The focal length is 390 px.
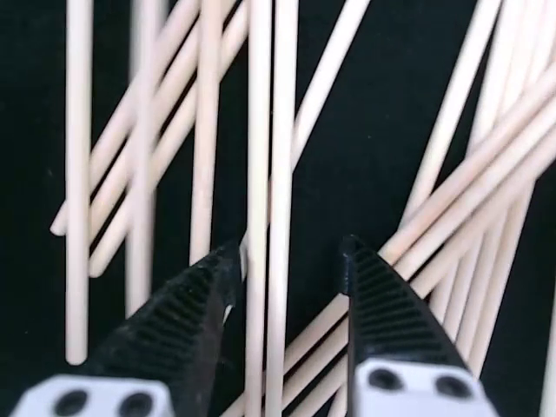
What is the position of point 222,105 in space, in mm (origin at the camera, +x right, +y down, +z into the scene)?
(-15, -28, 115)

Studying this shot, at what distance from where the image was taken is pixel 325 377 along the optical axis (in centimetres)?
14.1

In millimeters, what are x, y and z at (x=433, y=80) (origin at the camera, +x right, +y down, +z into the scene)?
(46, -35, 114)

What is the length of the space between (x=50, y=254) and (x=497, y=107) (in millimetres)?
143

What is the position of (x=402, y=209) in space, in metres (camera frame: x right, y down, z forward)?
(0.041, 0.002, 0.124)

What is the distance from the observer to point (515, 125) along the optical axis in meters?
0.117

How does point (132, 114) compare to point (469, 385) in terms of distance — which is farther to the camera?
point (132, 114)

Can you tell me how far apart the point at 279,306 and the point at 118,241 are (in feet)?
0.176

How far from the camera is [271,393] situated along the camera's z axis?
131mm

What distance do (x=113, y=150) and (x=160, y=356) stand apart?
0.061 metres

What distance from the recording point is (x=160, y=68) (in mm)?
110

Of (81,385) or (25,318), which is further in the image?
(25,318)

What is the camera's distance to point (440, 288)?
13.0cm

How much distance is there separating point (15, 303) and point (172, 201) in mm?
64

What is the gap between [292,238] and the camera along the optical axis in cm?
12.6

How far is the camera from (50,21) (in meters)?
0.108

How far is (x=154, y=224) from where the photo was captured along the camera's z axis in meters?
0.124

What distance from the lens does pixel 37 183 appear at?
0.120 m

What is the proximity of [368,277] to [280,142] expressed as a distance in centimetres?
4.5

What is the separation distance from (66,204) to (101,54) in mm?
45
